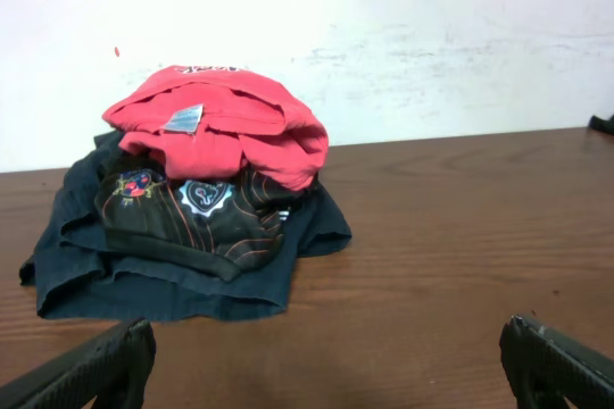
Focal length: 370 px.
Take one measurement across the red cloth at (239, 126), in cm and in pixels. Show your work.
Real span ≈ 23.3 cm
Edge pixels: (104, 114), (327, 134)
Span in the image = √((327 - 104)² + (134 - 114)²) = 224 px
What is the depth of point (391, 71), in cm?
56.9
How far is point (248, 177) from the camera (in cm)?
34.6
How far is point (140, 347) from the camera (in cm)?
8.8
